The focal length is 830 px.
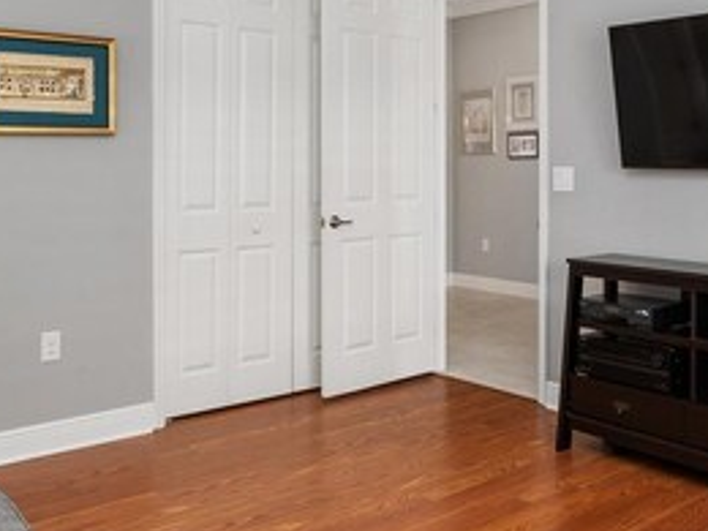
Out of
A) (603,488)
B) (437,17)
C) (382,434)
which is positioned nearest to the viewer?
(603,488)

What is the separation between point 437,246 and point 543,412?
117 centimetres

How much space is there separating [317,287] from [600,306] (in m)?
1.61

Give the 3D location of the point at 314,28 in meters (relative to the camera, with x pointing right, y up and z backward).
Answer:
(-0.21, 1.27, -4.29)

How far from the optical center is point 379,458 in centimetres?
357

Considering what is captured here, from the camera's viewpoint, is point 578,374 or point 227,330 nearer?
point 578,374

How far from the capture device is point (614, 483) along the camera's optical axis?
3259mm

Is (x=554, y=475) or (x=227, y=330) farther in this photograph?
(x=227, y=330)

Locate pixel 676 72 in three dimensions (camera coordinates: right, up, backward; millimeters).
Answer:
(1363, 817, -3344)

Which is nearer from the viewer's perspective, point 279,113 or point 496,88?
point 279,113

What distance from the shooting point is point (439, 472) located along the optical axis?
11.2 ft

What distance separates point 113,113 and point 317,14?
1.25 m

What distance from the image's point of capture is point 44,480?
341 cm

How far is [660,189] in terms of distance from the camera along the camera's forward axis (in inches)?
142

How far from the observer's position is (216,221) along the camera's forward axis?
4.12 m

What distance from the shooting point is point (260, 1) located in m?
4.09

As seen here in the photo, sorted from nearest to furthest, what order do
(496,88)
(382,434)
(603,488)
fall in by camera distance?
(603,488) < (382,434) < (496,88)

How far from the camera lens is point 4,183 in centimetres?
348

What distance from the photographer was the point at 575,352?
3.59 meters

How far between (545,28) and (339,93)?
1.12 metres

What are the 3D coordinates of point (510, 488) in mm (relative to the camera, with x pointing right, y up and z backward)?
(599, -826, -3232)

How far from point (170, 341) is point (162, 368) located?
0.13 metres

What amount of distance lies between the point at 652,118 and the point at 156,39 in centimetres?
227
